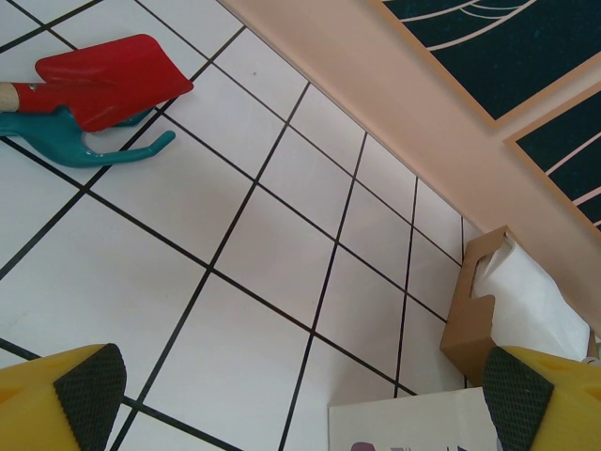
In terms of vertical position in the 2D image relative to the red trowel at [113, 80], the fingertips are further down.
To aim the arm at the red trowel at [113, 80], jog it 5.4 in left and 1.9 in up.
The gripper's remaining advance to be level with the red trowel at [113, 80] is 8.6 in.
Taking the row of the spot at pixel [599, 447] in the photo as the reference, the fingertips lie above it.
